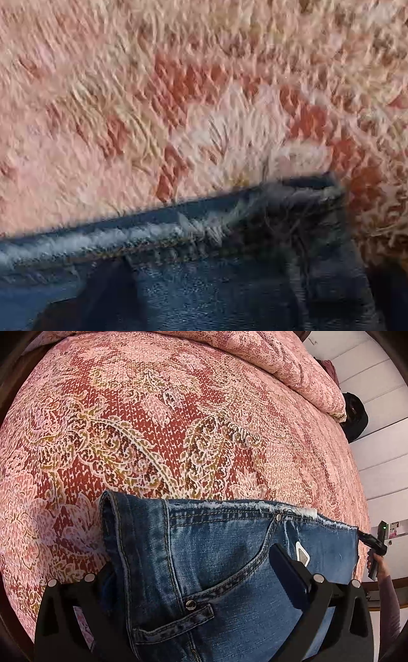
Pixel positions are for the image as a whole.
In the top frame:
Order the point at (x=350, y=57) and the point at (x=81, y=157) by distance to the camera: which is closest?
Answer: the point at (x=350, y=57)
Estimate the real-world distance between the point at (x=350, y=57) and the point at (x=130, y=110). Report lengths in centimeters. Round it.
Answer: 8 centimetres
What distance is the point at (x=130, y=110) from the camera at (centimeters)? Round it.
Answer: 15 centimetres
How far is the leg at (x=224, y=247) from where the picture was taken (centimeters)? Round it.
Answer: 11 centimetres
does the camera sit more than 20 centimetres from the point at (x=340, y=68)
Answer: no
